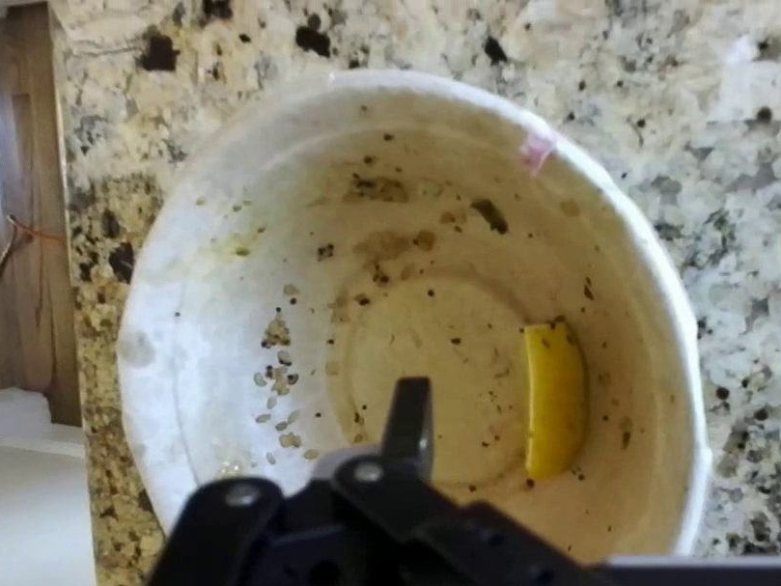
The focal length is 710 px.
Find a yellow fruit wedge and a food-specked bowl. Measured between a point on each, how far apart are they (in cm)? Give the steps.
Yellow fruit wedge: at (552, 350), depth ~ 24.1 cm
Food-specked bowl: at (389, 225), depth ~ 25.1 cm
Gap in the image plane ~ 7.2 cm
Depth gap = 25.1 - 24.1 = 1.0 cm
Straight-line distance = sqrt(gap in the image plane**2 + depth gap**2) = sqrt(7.2**2 + 1.0**2) = 7.3 cm
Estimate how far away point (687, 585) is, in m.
0.092
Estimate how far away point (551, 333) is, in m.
0.242
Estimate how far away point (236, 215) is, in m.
0.225
